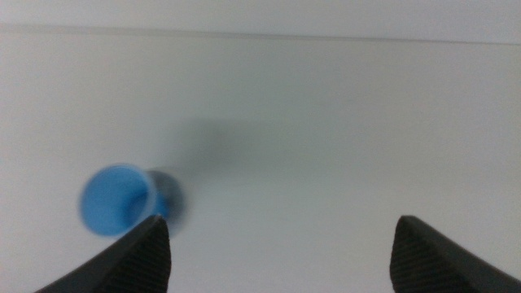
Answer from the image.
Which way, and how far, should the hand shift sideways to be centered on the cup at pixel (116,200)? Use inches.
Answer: Left: 6.2 in
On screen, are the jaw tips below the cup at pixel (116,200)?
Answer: Yes
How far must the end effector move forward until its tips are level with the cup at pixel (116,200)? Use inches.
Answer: Around 9.6 in
